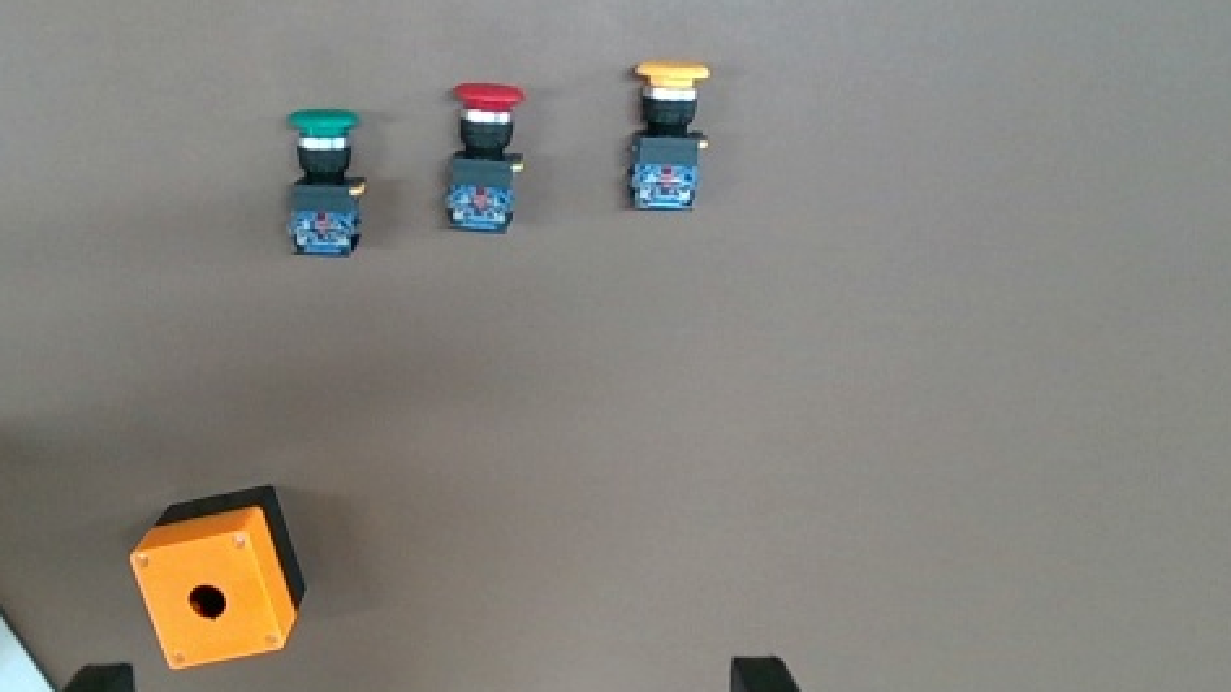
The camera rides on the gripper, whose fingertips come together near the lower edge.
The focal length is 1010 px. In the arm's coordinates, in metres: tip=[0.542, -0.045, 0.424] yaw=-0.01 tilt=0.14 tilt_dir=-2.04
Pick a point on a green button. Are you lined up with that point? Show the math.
Green button: pixel (318, 123)
Spot straight below the gripper: (518, 238)
Error right in the image ≈ -0.106 m
Error up in the image ≈ 0.067 m
Image right, in the arm's axes = (cos(yaw), sin(yaw)) = (cos(-0.01), sin(-0.01)) = (1.000, -0.010)
Image up, in the arm's axes = (-sin(yaw), cos(yaw)) = (0.010, 1.000)
Move = error right × image right + error up × image up = -0.106 × (1.000, -0.010) + 0.067 × (0.010, 1.000) = (-0.105, 0.068) m
Target = tip + move = (0.542, -0.045) + (-0.105, 0.068) = (0.437, 0.023) m
Distance to move = √((-0.105)² + 0.068²) = 0.125 m
Lined up (within 0.02 m)? 0.125 ≥ 0.02, so no
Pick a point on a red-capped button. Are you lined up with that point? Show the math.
Red-capped button: pixel (485, 97)
Spot straight below the gripper: (518, 238)
Error right in the image ≈ -0.017 m
Error up in the image ≈ 0.080 m
Image right, in the arm's axes = (cos(yaw), sin(yaw)) = (cos(-0.01), sin(-0.01)) = (1.000, -0.010)
Image up, in the arm's axes = (-sin(yaw), cos(yaw)) = (0.010, 1.000)
Move = error right × image right + error up × image up = -0.017 × (1.000, -0.010) + 0.080 × (0.010, 1.000) = (-0.016, 0.080) m
Target = tip + move = (0.542, -0.045) + (-0.016, 0.080) = (0.526, 0.035) m
Distance to move = √((-0.016)² + 0.080²) = 0.082 m
Lined up (within 0.02 m)? 0.082 ≥ 0.02, so no
